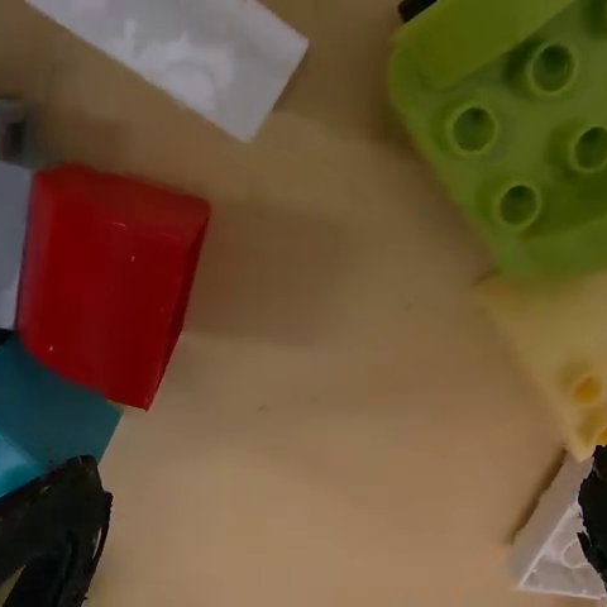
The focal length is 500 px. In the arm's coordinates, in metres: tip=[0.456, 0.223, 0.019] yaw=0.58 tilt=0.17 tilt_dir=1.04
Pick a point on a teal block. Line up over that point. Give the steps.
Teal block: pixel (25, 419)
Going straight down, the gripper lands at: (320, 392)
Error right in the image ≈ -0.058 m
Error up in the image ≈ 0.013 m (measured in the arm's xy plane; from this camera angle, the point appears below the landing spot)
Image right, in the arm's axes = (cos(yaw), sin(yaw)) = (cos(0.58), sin(0.58)) = (0.836, 0.548)
Image up, in the arm's axes = (-sin(yaw), cos(yaw)) = (-0.548, 0.836)
Move = error right * image right + error up * image up = -0.058 * (0.836, 0.548) + 0.013 * (-0.548, 0.836) = (-0.056, -0.021) m
New position = tip + move = (0.456, 0.223) + (-0.056, -0.021) = (0.400, 0.202) m
Length of the move = sqrt((-0.056)^2 + (-0.021)^2) = 0.060 m
Lined up already (within 0.02 m)? 0.060 >= 0.02, so no
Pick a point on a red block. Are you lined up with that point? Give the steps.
Red block: pixel (114, 280)
Going straight down, the gripper lands at: (320, 392)
Error right in the image ≈ -0.036 m
Error up in the image ≈ 0.042 m
Image right, in the arm's axes = (cos(yaw), sin(yaw)) = (cos(0.58), sin(0.58)) = (0.836, 0.548)
Image up, in the arm's axes = (-sin(yaw), cos(yaw)) = (-0.548, 0.836)
Move = error right * image right + error up * image up = -0.036 * (0.836, 0.548) + 0.042 * (-0.548, 0.836) = (-0.053, 0.015) m
New position = tip + move = (0.456, 0.223) + (-0.053, 0.015) = (0.403, 0.238) m
Length of the move = sqrt((-0.053)^2 + 0.015^2) = 0.055 m
Lined up (within 0.02 m)? 0.055 >= 0.02, so no
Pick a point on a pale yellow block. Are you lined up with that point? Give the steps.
Pale yellow block: pixel (600, 348)
Going straight down, the gripper lands at: (320, 392)
Error right in the image ≈ 0.060 m
Error up in the image ≈ 0.018 m
Image right, in the arm's axes = (cos(yaw), sin(yaw)) = (cos(0.58), sin(0.58)) = (0.836, 0.548)
Image up, in the arm's axes = (-sin(yaw), cos(yaw)) = (-0.548, 0.836)
Move = error right * image right + error up * image up = 0.060 * (0.836, 0.548) + 0.018 * (-0.548, 0.836) = (0.040, 0.048) m
New position = tip + move = (0.456, 0.223) + (0.040, 0.048) = (0.496, 0.271) m
Length of the move = sqrt(0.040^2 + 0.048^2) = 0.062 m
Lined up (within 0.02 m)? 0.062 >= 0.02, so no
